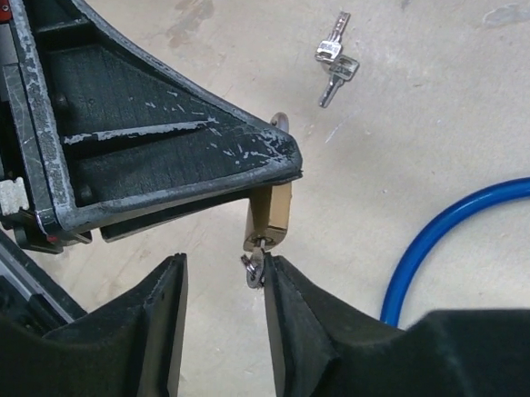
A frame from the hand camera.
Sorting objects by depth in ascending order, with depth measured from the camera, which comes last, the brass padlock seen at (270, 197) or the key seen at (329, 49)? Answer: The key
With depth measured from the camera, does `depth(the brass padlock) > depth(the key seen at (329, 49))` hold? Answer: No
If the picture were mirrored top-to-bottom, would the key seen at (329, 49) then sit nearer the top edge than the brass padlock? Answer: No
